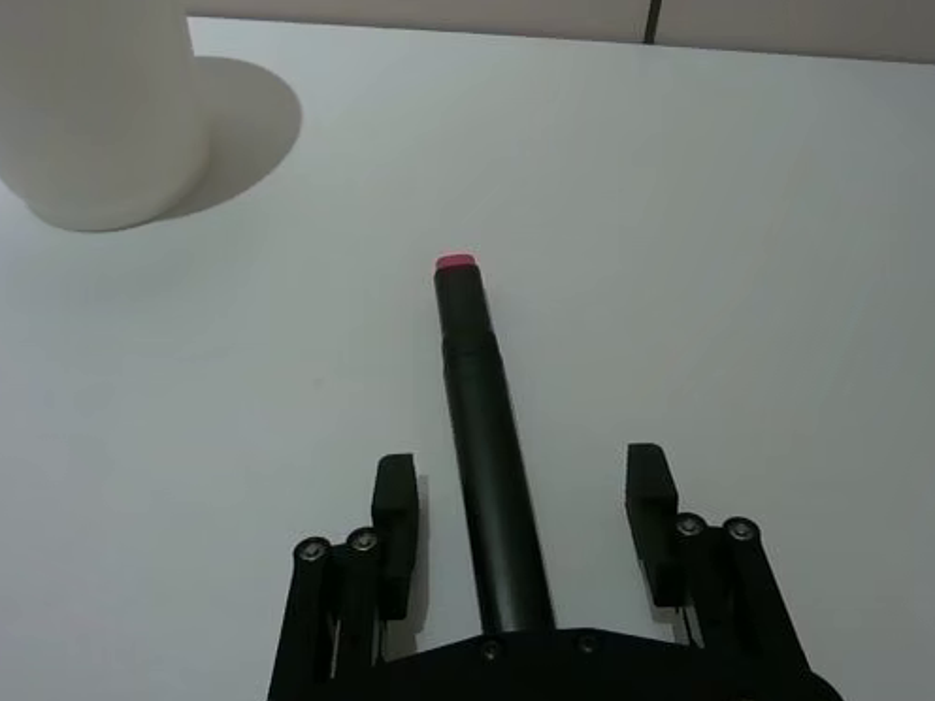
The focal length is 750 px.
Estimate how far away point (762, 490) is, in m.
0.195
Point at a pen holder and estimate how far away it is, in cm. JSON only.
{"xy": [49, 32], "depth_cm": 18.0}
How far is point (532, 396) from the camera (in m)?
0.210
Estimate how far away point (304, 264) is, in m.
0.234
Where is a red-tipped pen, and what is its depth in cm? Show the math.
Location: (477, 409)
Edges: (457, 450), (518, 438)
Span in the image = sqrt((518 - 457)**2 + (450 - 438)**2) = 62 px
Actual span ~ 1.5 cm
Depth = focal length * actual span / span in the image = 750 * 1.5 / 62 = 18.1 cm
